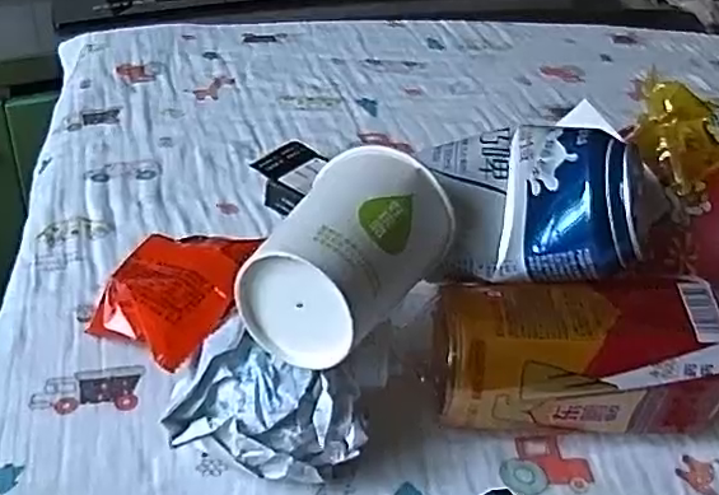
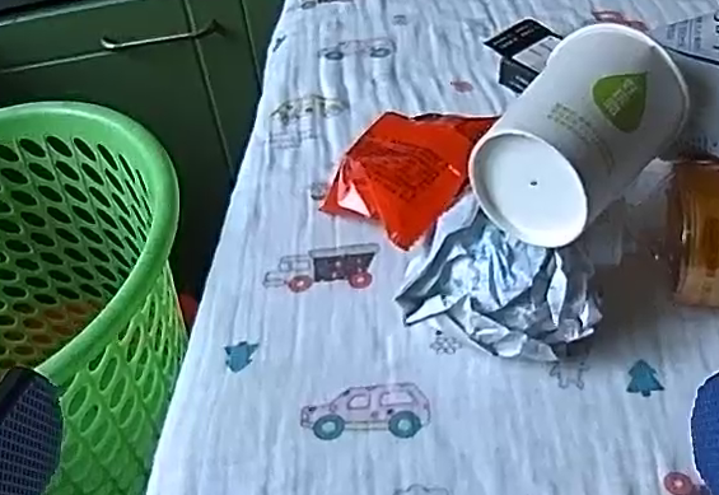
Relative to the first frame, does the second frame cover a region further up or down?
Down

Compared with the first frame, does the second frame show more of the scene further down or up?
Down

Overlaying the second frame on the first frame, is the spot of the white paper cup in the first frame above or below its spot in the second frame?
Below

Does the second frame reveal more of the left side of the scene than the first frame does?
Yes

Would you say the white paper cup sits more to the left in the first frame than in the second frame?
Yes

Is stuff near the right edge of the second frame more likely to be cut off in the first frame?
No

